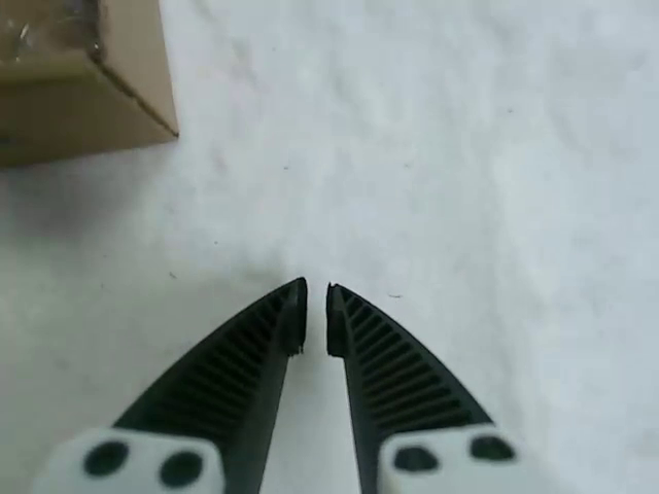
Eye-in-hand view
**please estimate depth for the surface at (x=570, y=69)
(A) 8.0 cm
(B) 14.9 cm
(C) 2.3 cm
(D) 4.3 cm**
B

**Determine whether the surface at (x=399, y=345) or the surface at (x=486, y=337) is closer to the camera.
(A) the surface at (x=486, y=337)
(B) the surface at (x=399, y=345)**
B

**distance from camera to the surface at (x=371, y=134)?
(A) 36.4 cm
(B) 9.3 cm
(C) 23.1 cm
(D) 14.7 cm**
D

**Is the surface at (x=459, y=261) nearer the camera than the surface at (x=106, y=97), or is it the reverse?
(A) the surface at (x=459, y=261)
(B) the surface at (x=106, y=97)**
B

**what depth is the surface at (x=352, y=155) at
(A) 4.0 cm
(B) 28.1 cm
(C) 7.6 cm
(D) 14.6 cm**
D

